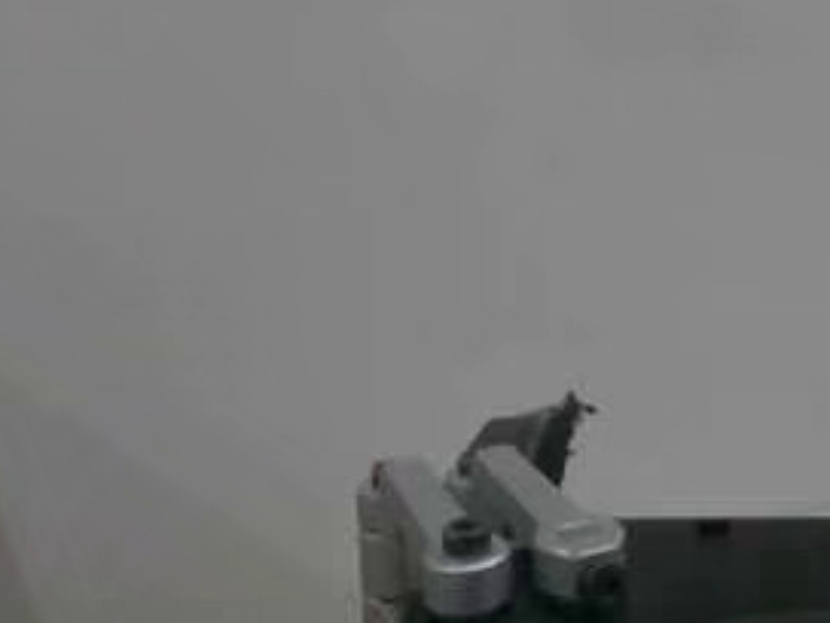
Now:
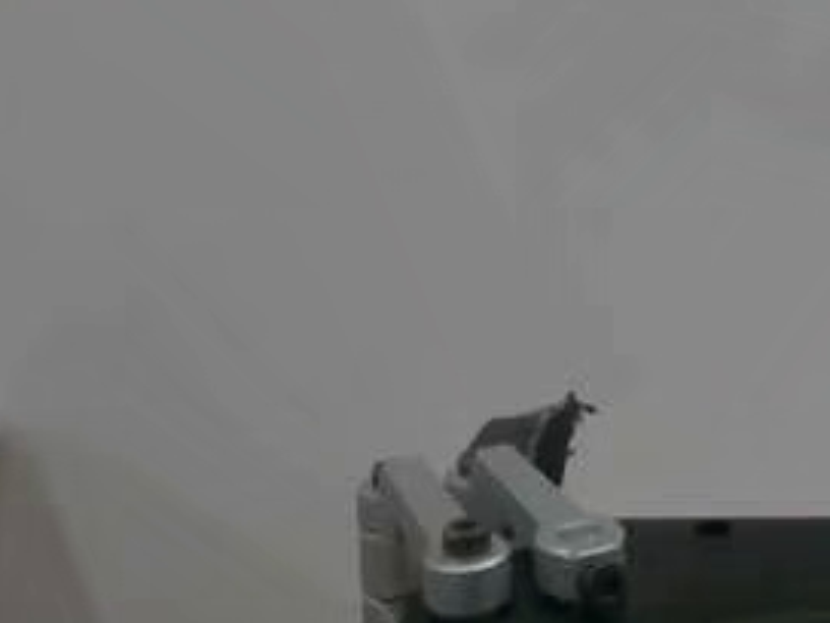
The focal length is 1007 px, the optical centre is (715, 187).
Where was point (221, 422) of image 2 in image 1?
[145, 357]
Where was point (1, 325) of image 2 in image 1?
out of view
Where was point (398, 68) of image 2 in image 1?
out of view
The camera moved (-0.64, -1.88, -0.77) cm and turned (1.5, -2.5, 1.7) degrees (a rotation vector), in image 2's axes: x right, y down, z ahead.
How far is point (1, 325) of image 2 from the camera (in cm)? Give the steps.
Same point in image 1: out of view, so can't triangulate
Estimated depth ≈ 63.1 cm
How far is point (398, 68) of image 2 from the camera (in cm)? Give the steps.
Same point in image 1: out of view, so can't triangulate
Estimated depth ≈ 61.8 cm
